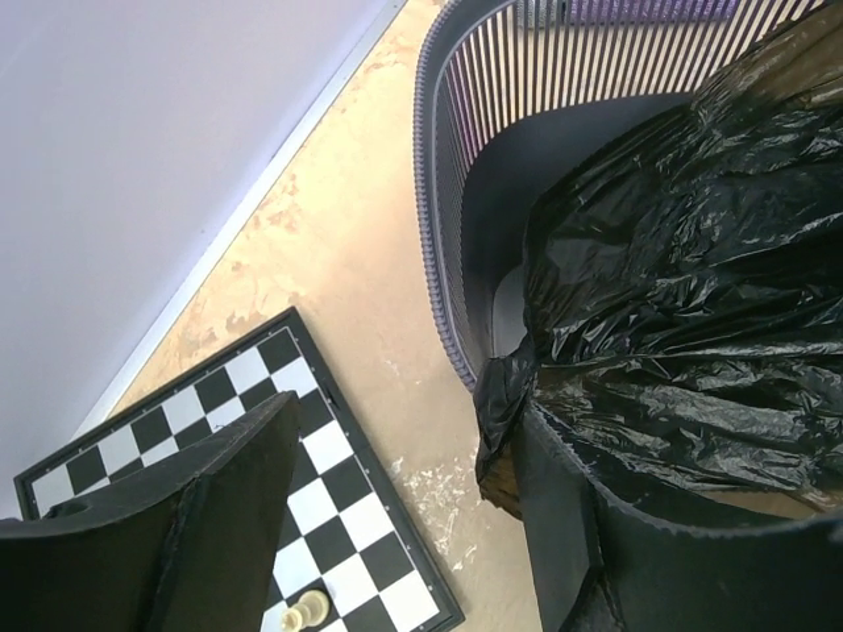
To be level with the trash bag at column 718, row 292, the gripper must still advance 5 centimetres.
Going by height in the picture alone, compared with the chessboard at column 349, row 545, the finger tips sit higher.
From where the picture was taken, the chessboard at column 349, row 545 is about 43 centimetres away.
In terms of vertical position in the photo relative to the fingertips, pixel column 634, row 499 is further down.
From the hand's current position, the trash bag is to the right.
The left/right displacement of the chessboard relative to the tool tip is 6 centimetres left.
